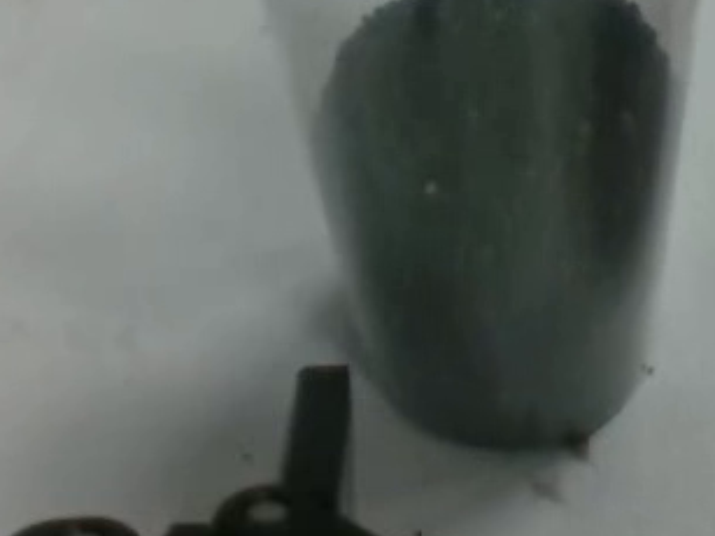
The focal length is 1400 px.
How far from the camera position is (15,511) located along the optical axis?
0.986 ft

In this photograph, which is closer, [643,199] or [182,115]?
[643,199]

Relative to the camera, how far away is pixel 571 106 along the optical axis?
192mm

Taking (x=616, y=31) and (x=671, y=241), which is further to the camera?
(x=671, y=241)

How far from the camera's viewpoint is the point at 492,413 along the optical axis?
275 millimetres

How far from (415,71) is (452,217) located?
3.7 centimetres

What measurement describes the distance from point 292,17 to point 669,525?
0.482 ft

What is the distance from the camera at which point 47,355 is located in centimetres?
31.7

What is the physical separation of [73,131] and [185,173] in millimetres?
31

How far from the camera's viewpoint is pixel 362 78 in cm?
18.6

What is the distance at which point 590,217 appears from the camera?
0.220 meters

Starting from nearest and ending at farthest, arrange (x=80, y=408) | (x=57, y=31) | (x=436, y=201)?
(x=436, y=201) → (x=80, y=408) → (x=57, y=31)

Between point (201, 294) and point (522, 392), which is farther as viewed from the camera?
point (201, 294)

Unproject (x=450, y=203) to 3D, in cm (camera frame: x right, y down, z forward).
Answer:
(1.4, -0.9, 20.8)

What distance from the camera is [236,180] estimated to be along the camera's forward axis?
33.2 cm

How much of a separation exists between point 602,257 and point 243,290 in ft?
0.355

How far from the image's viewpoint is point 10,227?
333 millimetres

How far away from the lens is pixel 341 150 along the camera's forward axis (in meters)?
0.209

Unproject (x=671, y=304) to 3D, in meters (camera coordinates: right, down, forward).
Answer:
(0.068, 0.008, 0.306)

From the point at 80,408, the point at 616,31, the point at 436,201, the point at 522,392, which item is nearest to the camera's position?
the point at 616,31

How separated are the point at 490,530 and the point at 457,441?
1.9 cm

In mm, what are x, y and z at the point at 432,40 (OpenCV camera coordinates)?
(9, -29, 175)
